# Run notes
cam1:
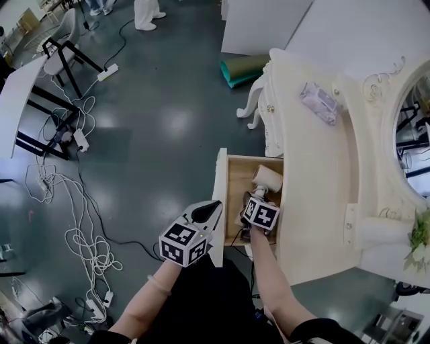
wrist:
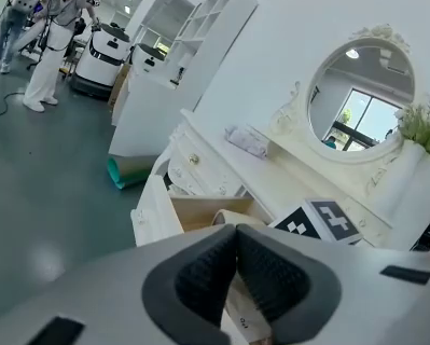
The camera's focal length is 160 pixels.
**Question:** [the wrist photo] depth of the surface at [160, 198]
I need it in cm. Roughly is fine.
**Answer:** 23 cm

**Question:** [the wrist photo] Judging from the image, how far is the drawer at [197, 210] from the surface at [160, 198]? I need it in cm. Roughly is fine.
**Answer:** 12 cm

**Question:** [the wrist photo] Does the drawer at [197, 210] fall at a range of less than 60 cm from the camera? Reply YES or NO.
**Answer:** YES

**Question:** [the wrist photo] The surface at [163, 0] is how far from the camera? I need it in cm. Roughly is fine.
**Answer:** 223 cm

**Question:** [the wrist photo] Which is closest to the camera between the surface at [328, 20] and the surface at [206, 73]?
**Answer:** The surface at [328, 20]

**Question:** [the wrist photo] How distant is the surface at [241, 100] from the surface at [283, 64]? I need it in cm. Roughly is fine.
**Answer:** 36 cm

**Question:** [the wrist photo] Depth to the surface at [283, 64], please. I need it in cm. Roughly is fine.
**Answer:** 78 cm

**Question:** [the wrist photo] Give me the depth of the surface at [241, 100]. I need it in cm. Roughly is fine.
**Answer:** 102 cm

